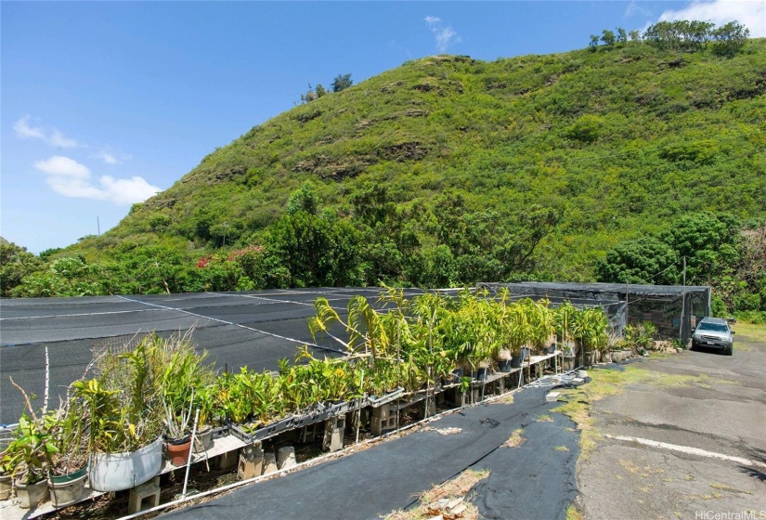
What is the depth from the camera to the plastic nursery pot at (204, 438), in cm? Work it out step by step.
Edges: (203, 428), (203, 451)
Actual size parallel to the image plane ≈ 16.0 cm
Size in pixels = 451 - 428 = 23 px
Focal length ≈ 400 px
Distance = focal length · actual size / size in pixels = 400 · 16.0 / 23 = 278.3 cm
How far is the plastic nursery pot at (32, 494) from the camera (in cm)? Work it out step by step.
Edges: (15, 494), (49, 494)
Actual size parallel to the image plane ≈ 18.5 cm
Size in pixels = 49 - 15 = 34 px
Distance = focal length · actual size / size in pixels = 400 · 18.5 / 34 = 217.6 cm
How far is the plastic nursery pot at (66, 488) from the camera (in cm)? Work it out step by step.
Edges: (86, 465), (54, 506)
Actual size parallel to the image plane ≈ 29.4 cm
Size in pixels = √((86 - 54)² + (506 - 465)²) = 52 px
Distance = focal length · actual size / size in pixels = 400 · 29.4 / 52 = 226.2 cm
